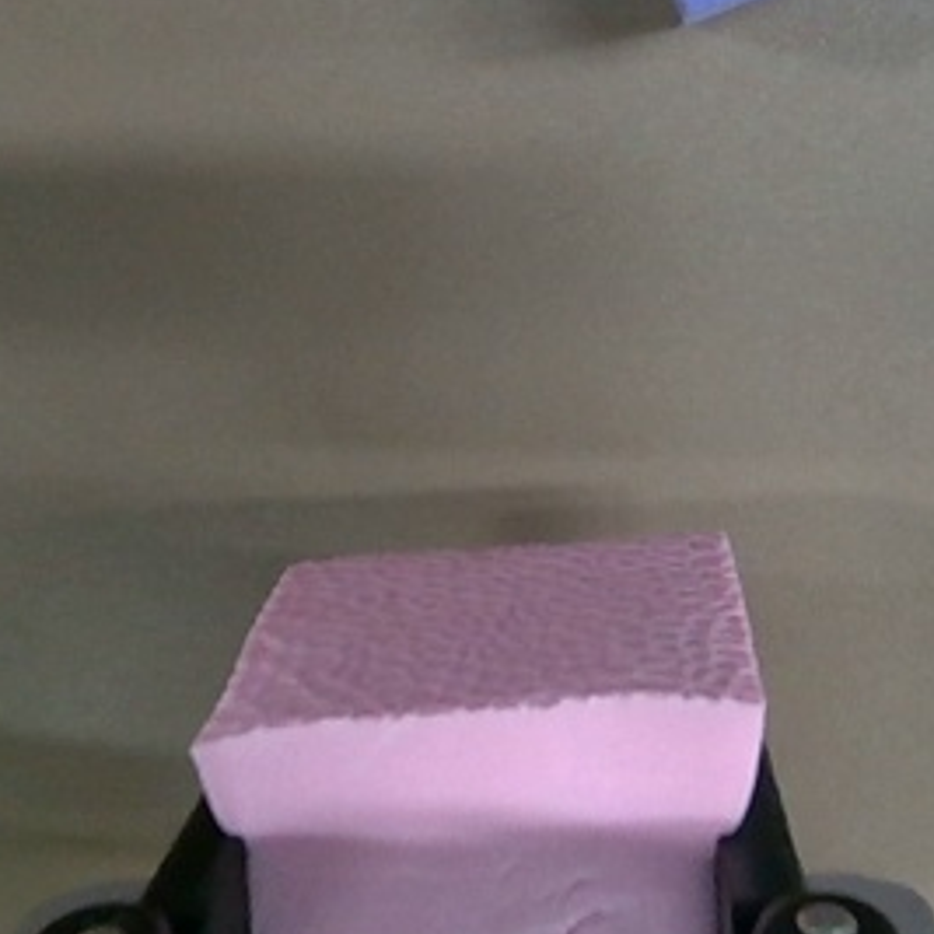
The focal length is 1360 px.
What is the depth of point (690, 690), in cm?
13.3
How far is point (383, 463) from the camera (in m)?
0.232
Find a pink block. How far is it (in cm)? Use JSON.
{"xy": [480, 760], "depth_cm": 13.0}
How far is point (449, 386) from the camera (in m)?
0.229
